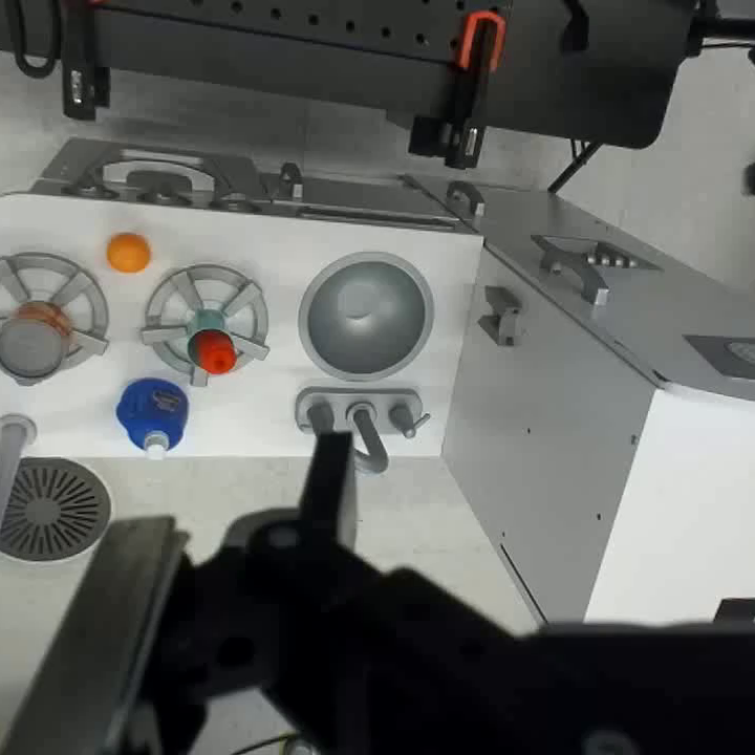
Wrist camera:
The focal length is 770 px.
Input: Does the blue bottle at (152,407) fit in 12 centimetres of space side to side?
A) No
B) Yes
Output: B) Yes
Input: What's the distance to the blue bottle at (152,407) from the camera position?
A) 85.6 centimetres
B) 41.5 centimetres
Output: A) 85.6 centimetres
